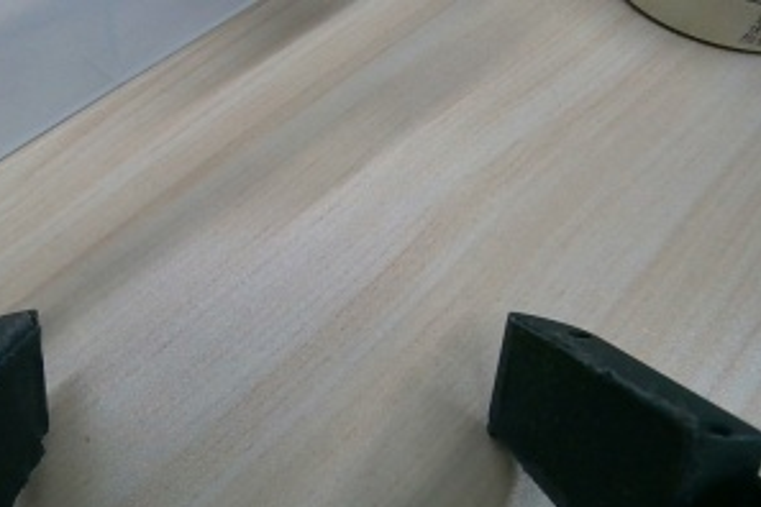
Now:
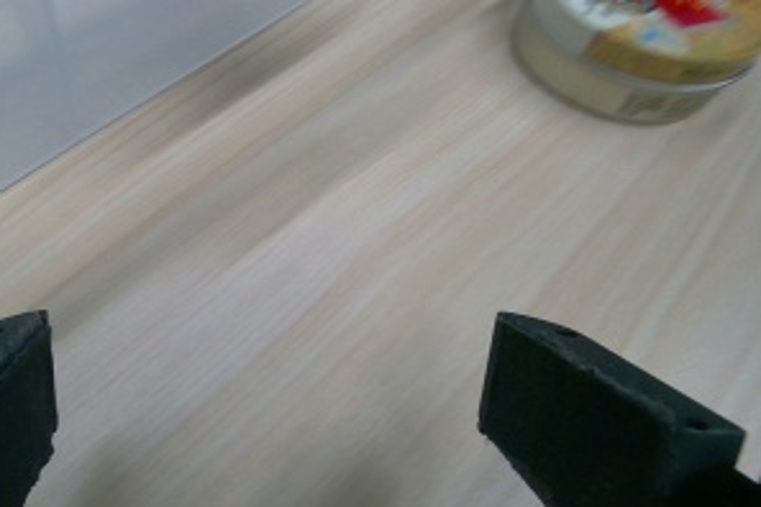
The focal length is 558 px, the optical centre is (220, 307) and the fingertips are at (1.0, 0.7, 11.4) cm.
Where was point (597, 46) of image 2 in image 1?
out of view
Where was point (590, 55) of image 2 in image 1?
out of view
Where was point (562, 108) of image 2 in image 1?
[673, 38]
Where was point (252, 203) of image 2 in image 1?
[318, 148]
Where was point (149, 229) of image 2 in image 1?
[202, 177]
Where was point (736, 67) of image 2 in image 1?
out of view
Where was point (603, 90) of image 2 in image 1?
[722, 16]
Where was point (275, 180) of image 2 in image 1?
[343, 123]
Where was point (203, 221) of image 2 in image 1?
[263, 168]
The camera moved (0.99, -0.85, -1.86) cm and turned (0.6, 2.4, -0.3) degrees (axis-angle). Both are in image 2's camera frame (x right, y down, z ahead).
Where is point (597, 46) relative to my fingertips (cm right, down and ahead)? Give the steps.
In image 1: out of view, so can't triangulate
Depth ≈ 16.3 cm
Right of the camera = (x - centre x) · depth / focal length = (597 - 220) · 16.3 / 558 = 11.0 cm
Down from the camera = (y - centre y) · depth / focal length = (46 - 307) · 16.3 / 558 = -7.6 cm
Offset = (right, down, depth) - fingertips = (11.0, -7.6, 16.3) - (1.0, 0.7, 11.4) = (10.0, -8.3, 4.9) cm
Between the fingers? no
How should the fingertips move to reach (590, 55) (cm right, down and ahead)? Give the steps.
In image 1: out of view, so can't triangulate
Depth ≈ 16.5 cm
Right of the camera ≈ 11.1 cm
Down from the camera ≈ -7.6 cm
Offset = (right, down, depth) - fingertips = (11.1, -7.6, 16.5) - (1.0, 0.7, 11.4) = (10.1, -8.3, 5.1) cm
Between the fingers? no
